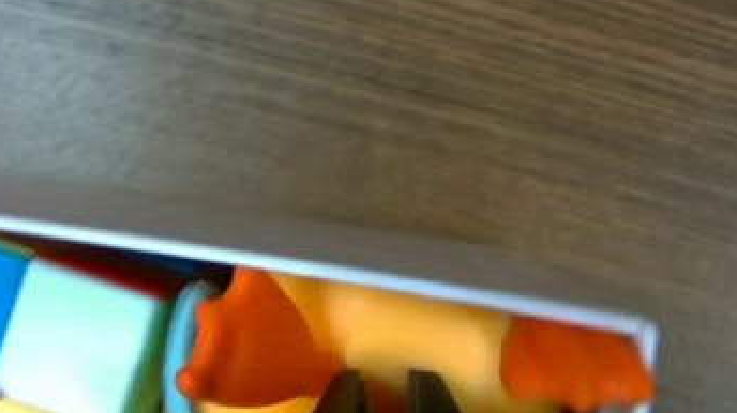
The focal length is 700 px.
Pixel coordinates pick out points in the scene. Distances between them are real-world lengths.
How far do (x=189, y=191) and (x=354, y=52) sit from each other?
5.4cm

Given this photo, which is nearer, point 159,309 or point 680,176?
point 159,309

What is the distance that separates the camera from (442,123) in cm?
17.1

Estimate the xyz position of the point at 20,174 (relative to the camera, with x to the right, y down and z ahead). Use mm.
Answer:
(-87, -8, 176)

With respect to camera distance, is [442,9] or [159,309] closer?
[159,309]

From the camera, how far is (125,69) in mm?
174

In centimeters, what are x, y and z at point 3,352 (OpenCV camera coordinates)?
(-6.4, 2.5, 12.7)

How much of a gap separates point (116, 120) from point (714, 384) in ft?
0.528

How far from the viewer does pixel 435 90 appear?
0.171 m

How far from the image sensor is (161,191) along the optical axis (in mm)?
175

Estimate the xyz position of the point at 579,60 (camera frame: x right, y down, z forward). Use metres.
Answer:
(0.052, -0.036, 0.168)

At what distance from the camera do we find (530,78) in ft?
0.555

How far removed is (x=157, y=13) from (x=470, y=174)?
0.088 meters

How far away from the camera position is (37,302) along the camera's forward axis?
0.126 m

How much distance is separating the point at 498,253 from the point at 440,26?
0.190ft

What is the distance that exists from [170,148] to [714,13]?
14.0cm

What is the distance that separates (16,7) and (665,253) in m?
0.174

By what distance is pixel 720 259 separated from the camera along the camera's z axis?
168 mm

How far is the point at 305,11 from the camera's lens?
17.1 centimetres

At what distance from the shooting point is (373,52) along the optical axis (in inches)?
6.73

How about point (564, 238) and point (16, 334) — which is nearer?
point (16, 334)
